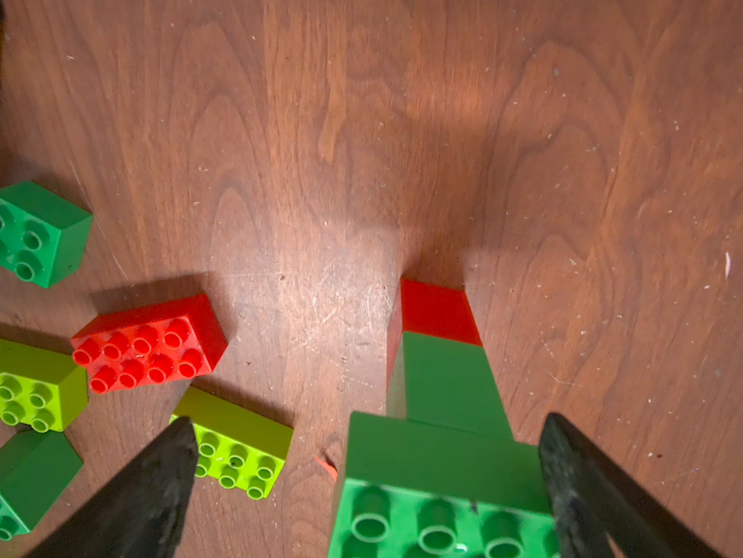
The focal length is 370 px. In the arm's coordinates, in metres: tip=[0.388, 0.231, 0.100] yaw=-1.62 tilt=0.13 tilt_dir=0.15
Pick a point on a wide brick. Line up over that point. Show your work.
Wide brick: at (438, 481)
Going straight down, the gripper lands at: (372, 437)
Offset right in the picture ≈ 0.016 m
Offset up in the picture ≈ -0.004 m
Picture right, in the arm's axes = (cos(yaw), sin(yaw)) = (cos(-1.62), sin(-1.62)) = (-0.049, -0.999)
Picture up, in the arm's axes = (-sin(yaw), cos(yaw)) = (0.999, -0.049)
Move = offset right × picture right + offset up × picture up = 0.016 × (-0.049, -0.999) + (-0.004) × (0.999, -0.049) = (-0.005, -0.016) m
Target = tip + move = (0.388, 0.231) + (-0.005, -0.016) = (0.383, 0.215) m
Distance to move = √((-0.005)² + (-0.016)²) = 0.017 m
Lined up before moving (within 0.02 m)? 0.017 < 0.02, so yes
